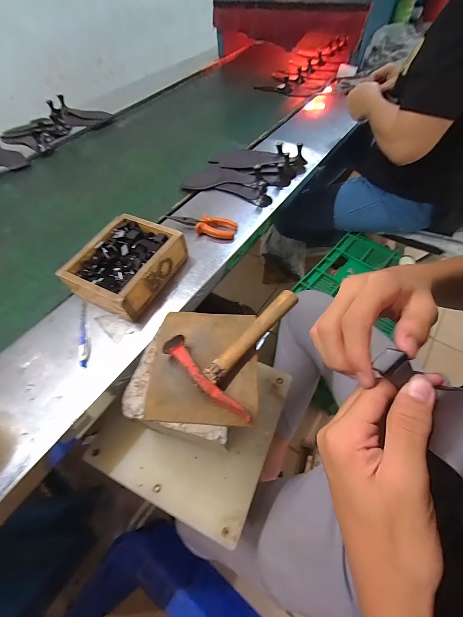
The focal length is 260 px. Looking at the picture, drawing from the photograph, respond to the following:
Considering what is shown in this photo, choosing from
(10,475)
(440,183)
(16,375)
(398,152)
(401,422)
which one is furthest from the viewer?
(440,183)

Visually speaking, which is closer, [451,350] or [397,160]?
[397,160]

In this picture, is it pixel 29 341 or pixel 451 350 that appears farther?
pixel 451 350

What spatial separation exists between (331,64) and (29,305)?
4.583 feet

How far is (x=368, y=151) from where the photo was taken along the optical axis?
2.623 ft

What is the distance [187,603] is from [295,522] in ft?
1.466

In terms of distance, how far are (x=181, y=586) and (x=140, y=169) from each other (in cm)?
107.7

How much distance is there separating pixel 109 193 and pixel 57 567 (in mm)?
1114

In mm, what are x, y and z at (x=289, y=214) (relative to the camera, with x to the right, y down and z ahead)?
(192, -314, 879)

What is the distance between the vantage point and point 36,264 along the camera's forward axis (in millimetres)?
577

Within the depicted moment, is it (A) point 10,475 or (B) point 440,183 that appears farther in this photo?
(B) point 440,183

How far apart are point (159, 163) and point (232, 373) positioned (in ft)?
2.189

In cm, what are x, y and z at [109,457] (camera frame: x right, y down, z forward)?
(-20.6, 25.3, 44.8)

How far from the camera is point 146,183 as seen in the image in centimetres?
70.6

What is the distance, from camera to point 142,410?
1.144 feet

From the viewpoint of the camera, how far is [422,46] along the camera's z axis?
0.527m

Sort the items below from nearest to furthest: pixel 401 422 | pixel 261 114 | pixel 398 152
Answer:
pixel 401 422 → pixel 398 152 → pixel 261 114

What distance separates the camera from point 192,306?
1.719ft

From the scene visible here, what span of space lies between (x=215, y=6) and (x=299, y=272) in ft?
4.043

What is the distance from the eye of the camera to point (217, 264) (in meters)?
0.527

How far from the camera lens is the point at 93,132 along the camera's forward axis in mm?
917

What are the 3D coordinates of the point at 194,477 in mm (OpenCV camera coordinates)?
(-59, 273, 426)

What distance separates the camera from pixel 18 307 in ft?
1.720
